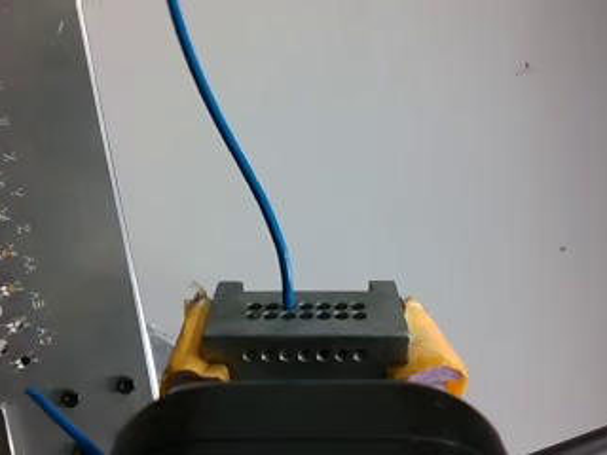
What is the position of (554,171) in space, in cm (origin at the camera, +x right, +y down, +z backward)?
(26.3, -5.8, -60.5)

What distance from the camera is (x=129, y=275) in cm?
32.7

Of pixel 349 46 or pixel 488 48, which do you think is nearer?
pixel 349 46

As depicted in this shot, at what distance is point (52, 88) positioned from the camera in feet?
1.058

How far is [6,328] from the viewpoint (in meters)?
0.304

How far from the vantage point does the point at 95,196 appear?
324mm

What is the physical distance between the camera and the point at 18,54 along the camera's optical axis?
0.319 metres

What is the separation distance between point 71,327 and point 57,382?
3.0 cm

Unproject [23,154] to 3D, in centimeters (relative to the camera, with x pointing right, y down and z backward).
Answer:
(-15.4, -4.0, -31.5)

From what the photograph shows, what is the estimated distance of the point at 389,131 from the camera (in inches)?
21.69

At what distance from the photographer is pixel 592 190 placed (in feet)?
2.020

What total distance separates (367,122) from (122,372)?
1.090 feet

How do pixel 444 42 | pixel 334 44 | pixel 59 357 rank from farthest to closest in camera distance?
pixel 444 42 > pixel 334 44 > pixel 59 357

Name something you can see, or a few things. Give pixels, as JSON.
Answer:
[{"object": "black connector", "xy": [306, 327]}]

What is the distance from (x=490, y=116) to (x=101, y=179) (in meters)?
0.414

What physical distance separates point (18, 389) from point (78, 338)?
1.56 inches

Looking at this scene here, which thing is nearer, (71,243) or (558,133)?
(71,243)

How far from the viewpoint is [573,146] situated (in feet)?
2.017
